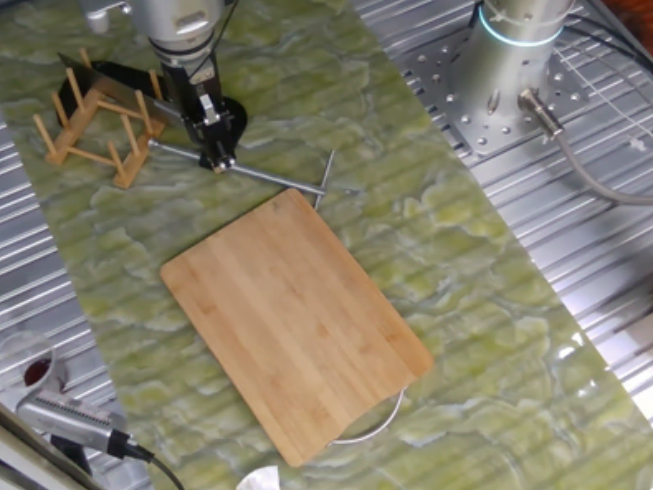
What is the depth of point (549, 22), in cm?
104.7
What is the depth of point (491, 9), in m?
1.062
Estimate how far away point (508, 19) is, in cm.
104.9
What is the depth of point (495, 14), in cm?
106.2
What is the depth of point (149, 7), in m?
0.700
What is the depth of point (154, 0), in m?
0.695
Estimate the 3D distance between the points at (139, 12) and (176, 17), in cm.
3.4
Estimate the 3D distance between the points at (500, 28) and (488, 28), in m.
0.023
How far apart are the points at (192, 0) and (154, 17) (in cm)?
4.0
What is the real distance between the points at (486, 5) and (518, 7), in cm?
6.0
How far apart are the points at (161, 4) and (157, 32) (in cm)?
4.0
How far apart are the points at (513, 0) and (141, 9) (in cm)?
53.3
